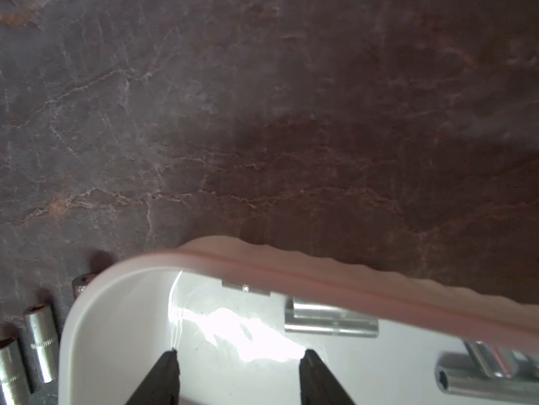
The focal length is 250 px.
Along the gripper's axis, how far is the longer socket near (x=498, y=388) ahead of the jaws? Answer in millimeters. Approximately 13 mm
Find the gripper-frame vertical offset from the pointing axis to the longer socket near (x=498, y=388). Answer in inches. Down by 1.3 in
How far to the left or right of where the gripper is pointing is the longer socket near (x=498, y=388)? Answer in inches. Right by 4.9 in
